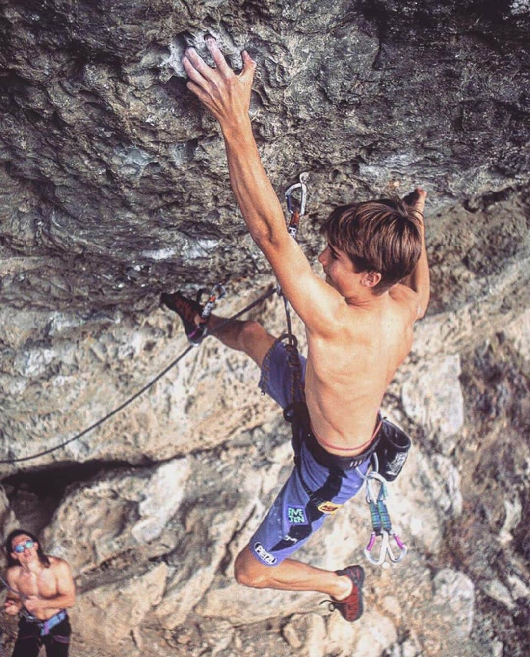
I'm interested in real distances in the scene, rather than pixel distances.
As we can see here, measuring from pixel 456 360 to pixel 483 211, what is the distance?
4.59 ft

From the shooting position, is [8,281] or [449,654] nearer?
[8,281]

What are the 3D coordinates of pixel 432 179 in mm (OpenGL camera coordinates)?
(777, 689, -3170)

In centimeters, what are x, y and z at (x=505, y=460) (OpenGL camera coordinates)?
(188, -103, -534)

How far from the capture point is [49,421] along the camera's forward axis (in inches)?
161

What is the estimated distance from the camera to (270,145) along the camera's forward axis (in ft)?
8.70

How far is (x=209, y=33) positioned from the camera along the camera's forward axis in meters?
2.11

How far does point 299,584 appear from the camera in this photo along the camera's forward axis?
145 inches

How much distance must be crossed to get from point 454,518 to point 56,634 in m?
2.96

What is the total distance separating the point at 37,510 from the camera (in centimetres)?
453

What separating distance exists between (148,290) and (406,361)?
2075 mm

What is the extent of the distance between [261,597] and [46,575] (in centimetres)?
144

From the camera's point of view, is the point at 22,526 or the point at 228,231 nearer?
the point at 228,231

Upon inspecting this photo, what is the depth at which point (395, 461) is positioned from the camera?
3.34m

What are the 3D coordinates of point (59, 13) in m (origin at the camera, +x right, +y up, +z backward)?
(-0.58, 0.89, -1.94)

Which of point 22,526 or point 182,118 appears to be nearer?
point 182,118

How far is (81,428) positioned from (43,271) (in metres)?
1.33

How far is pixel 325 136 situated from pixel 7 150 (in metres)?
1.19

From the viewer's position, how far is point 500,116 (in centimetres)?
271

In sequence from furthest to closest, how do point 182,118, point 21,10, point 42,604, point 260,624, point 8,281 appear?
1. point 260,624
2. point 42,604
3. point 8,281
4. point 182,118
5. point 21,10

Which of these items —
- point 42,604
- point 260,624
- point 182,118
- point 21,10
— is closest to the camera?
point 21,10

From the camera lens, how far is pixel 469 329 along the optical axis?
187 inches

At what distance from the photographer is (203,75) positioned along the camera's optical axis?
2113 mm
